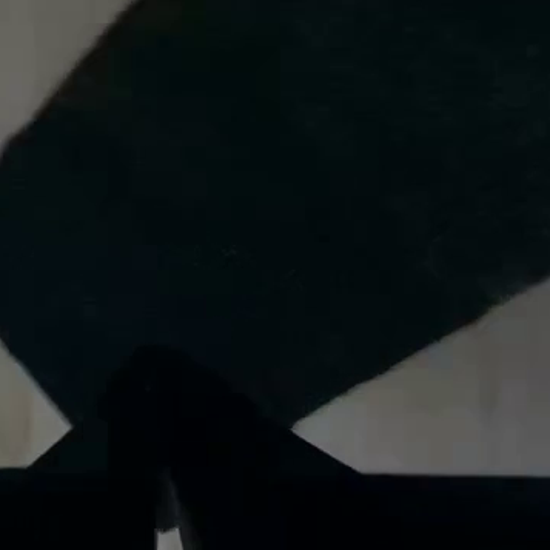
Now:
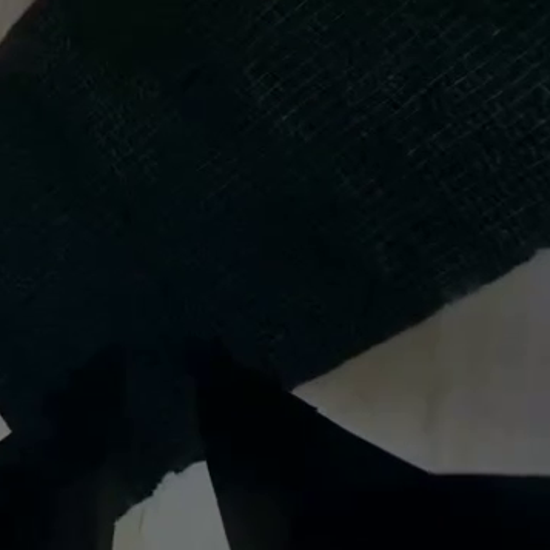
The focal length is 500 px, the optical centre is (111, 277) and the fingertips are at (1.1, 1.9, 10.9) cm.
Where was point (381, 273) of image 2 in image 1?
[430, 278]
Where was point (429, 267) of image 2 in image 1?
[475, 272]
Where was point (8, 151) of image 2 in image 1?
[75, 180]
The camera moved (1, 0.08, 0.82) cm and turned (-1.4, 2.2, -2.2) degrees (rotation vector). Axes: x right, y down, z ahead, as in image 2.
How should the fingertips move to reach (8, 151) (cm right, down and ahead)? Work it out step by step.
In image 1: (75, 180)
Lens distortion: small
Corrected for the turn = (75, 180) rotated by (1.4, -2.2, 2.2) degrees = (59, 165)
Disparity in x = 59 - 8 = 51 px
Pixels from centre = 59 - 111 = -52 px
Depth = (focal length × move right - pixels from centre × move ahead) / disparity = (500 × 1 - (-52) × 0.82) / 51 = (500 - (-42.64)) / 51 = 542.64 / 51 = 10.6 cm
Right of the camera = (x - centre x) × depth / focal length = (8 - 111) × 10.6 / 500 = -2.2 cm
Down from the camera = (y - centre y) × depth / focal length = (151 - 277) × 10.6 / 500 = -2.7 cm
From the fingertips = (right, down, depth) - fingertips = (-2.2, -2.7, 10.6) - (1.1, 1.9, 10.9) = (-3.3, -4.6, -0.3) cm
Between the fingers? no
